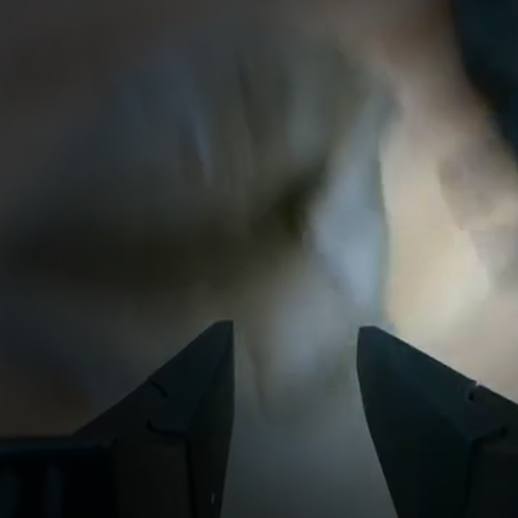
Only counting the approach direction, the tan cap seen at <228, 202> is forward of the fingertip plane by 15.8 cm.
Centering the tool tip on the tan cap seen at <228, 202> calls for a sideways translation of 2.8 cm left.
